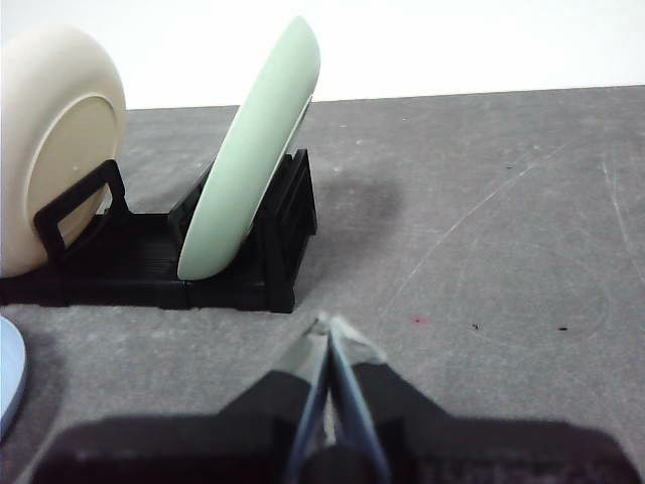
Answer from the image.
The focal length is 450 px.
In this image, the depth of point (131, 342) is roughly 311 millimeters.
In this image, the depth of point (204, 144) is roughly 626 millimeters.
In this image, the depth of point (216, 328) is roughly 315 millimeters.
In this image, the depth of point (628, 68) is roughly 649 millimeters.
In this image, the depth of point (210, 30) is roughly 720 millimeters.
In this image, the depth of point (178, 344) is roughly 306 millimeters.
